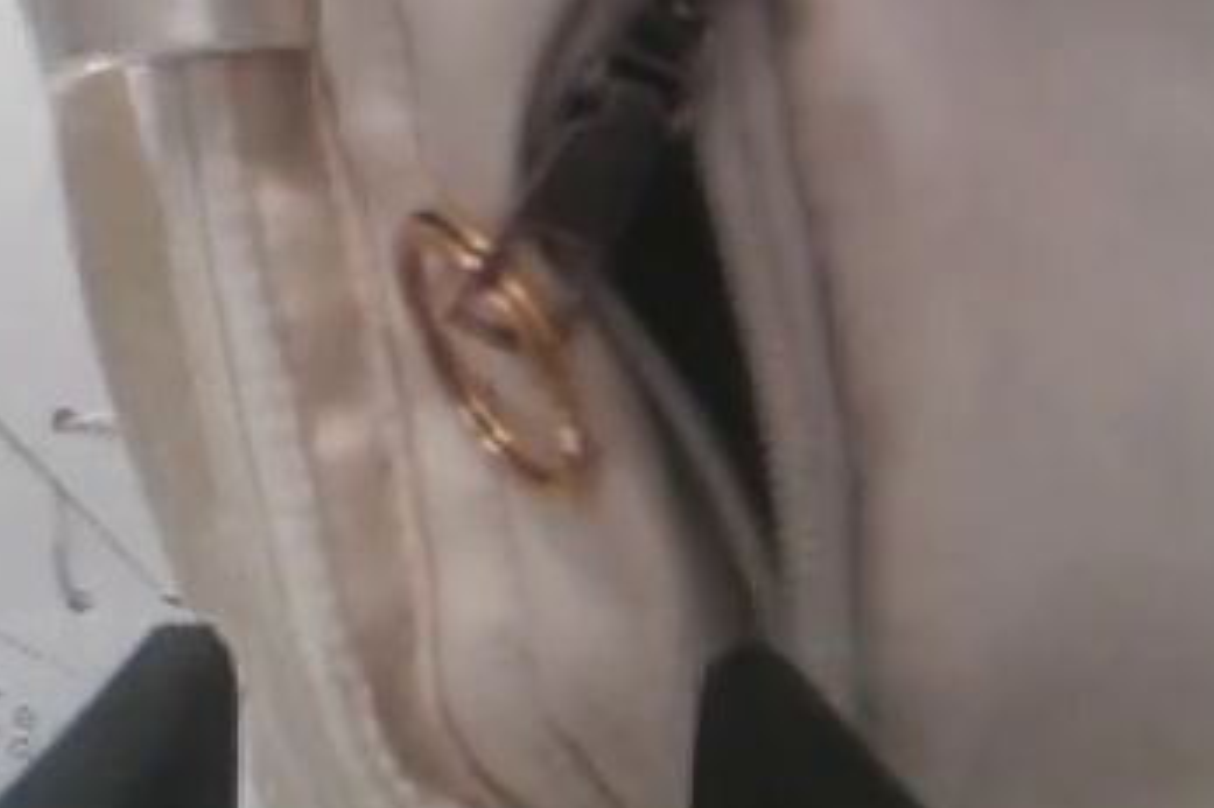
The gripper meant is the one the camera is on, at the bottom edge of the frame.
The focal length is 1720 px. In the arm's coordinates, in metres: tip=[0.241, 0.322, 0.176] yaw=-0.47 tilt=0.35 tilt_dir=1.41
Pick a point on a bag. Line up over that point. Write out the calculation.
Bag: at (837, 103)
Going straight down, the gripper lands at: (502, 645)
Offset right in the picture ≈ 0.028 m
Offset up in the picture ≈ 0.050 m
Picture right, in the arm's axes = (cos(yaw), sin(yaw)) = (cos(-0.47), sin(-0.47)) = (0.892, -0.453)
Picture up, in the arm's axes = (-sin(yaw), cos(yaw)) = (0.453, 0.892)
Move = offset right · picture right + offset up · picture up = 0.028 · (0.892, -0.453) + 0.050 · (0.453, 0.892) = (0.048, 0.032) m
Goal = tip + move = (0.241, 0.322) + (0.048, 0.032) = (0.289, 0.354) m
Distance to move = √(0.048² + 0.032²) = 0.058 m
Already lined up (within 0.02 m)? 0.058 ≥ 0.02, so no
